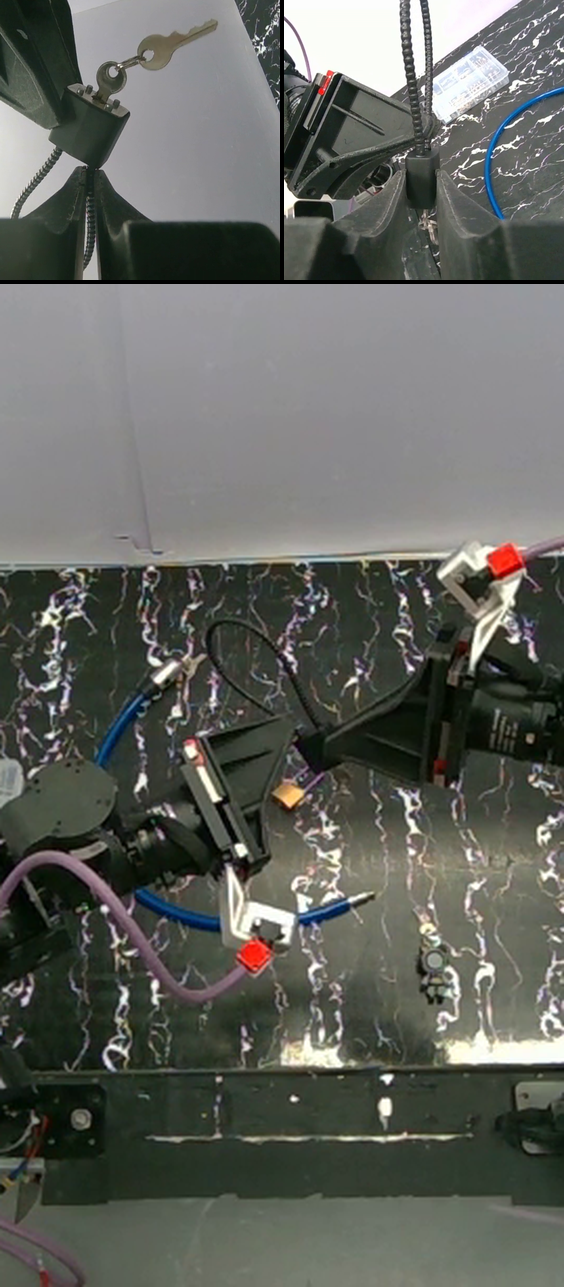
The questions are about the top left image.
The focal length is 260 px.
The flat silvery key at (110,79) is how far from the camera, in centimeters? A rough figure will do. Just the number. 13
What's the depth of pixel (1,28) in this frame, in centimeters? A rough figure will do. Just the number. 10
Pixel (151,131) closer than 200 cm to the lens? yes
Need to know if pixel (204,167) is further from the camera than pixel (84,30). no
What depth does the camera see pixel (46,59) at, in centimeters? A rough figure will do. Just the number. 13
